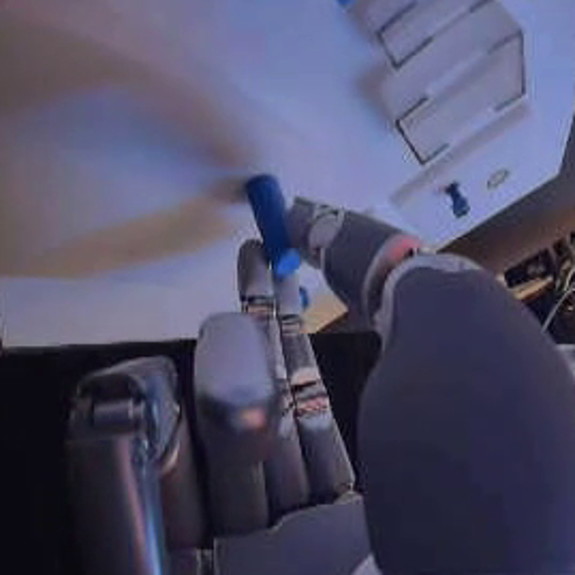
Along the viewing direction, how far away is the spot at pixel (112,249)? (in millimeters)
Close to 153 millimeters.
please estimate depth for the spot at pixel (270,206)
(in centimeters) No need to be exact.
I'd say 13 centimeters.
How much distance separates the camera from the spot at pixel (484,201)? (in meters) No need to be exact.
Somewhere near 0.23 meters.
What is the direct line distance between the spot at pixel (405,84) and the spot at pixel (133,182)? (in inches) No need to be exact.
I get 5 inches.
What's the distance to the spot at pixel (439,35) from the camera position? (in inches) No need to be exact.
That's 3 inches.
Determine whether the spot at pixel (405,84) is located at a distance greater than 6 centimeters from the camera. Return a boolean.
True
